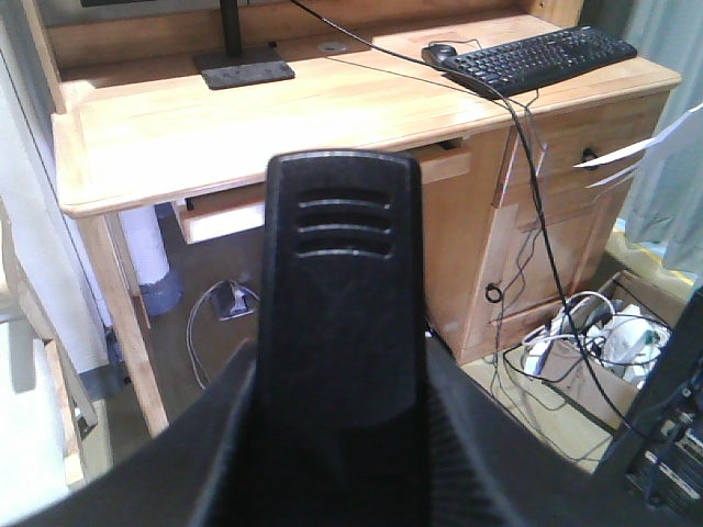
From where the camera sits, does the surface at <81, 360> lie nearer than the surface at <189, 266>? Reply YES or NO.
YES
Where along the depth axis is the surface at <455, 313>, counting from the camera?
4.3 ft
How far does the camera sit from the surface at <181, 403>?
4.1 ft
